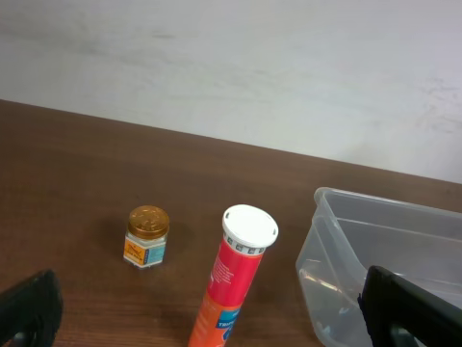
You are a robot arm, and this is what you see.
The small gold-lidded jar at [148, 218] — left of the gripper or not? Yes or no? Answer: yes
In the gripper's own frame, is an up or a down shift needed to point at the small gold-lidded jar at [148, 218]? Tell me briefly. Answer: It's down.
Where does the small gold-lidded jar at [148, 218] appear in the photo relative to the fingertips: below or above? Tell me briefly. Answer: In the photo, the small gold-lidded jar at [148, 218] is above the fingertips.
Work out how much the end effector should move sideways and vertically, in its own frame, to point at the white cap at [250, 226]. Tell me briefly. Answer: Move 2 centimetres to the right and 3 centimetres down.
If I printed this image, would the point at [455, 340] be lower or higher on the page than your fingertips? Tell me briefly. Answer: The point at [455, 340] is lower in the image.
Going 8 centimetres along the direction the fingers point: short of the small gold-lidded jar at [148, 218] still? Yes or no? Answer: yes
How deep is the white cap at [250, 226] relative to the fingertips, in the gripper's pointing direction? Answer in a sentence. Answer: Moving straight along its axis, the tool tip reaches the level of the white cap at [250, 226] after 8 centimetres.
